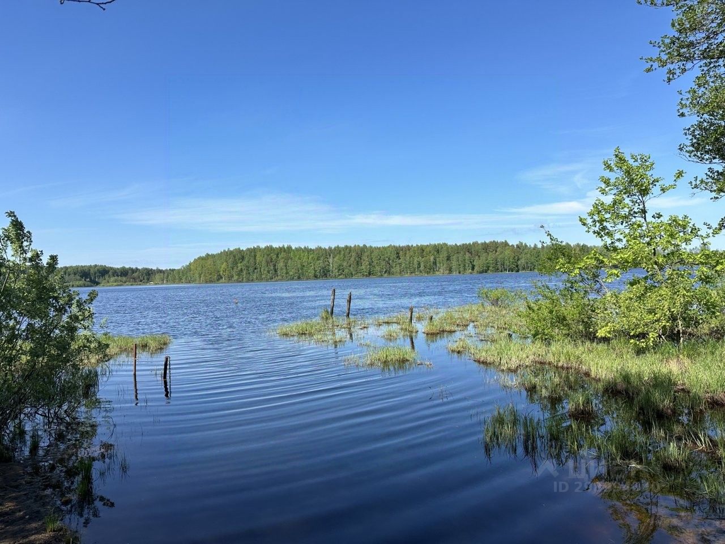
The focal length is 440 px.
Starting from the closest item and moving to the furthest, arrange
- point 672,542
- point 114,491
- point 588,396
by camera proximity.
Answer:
point 672,542 < point 114,491 < point 588,396

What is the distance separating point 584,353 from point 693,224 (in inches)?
217

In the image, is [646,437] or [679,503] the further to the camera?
[646,437]

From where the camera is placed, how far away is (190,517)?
22.5 ft

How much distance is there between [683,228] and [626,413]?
7.59 meters

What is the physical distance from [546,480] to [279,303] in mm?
58729

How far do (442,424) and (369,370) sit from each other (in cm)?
709

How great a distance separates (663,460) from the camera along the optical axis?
7711 millimetres

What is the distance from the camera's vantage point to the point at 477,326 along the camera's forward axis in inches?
1183

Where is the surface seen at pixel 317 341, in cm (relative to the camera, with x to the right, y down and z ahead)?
(-272, 423, 2677)

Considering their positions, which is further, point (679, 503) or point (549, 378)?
point (549, 378)

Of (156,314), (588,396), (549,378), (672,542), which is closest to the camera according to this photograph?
(672,542)

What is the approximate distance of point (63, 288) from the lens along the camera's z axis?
11.5m

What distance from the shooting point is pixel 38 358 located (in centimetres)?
1091

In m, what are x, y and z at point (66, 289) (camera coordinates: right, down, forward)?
(-7.79, 0.45, 11.66)

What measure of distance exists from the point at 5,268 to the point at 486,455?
1121 cm

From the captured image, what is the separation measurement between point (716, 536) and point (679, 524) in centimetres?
42

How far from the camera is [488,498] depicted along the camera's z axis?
23.5 ft

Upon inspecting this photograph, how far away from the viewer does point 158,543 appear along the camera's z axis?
20.3 feet

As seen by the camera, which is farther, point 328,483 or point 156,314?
point 156,314

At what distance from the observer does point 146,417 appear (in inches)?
499

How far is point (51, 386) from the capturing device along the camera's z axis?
11.2 meters

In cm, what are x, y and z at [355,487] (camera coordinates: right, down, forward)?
(-12, 377, 777)
